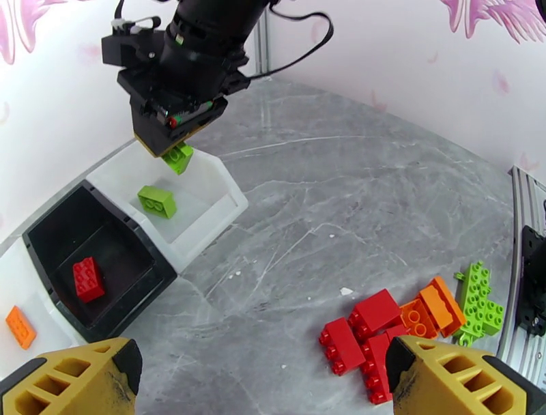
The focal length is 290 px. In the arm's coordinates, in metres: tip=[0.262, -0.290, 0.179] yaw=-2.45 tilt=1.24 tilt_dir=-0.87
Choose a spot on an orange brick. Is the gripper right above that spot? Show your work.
Orange brick: pixel (457, 317)
Spot straight below the gripper: (272, 403)
Gap right in the picture ≈ 0.189 m
Gap up in the picture ≈ 0.051 m
Picture right, in the arm's axes = (cos(yaw), sin(yaw)) = (cos(-2.45), sin(-2.45)) = (-0.770, -0.638)
Picture up, in the arm's axes = (-sin(yaw), cos(yaw)) = (0.638, -0.770)
Move = gap right × picture right + gap up × picture up = 0.189 × (-0.770, -0.638) + 0.051 × (0.638, -0.770) = (-0.113, -0.160) m
New position = tip + move = (0.262, -0.290) + (-0.113, -0.160) = (0.149, -0.450) m
Distance to move = √((-0.113)² + (-0.160)²) = 0.196 m
Lined up (within 0.02 m)? 0.196 ≥ 0.02, so no
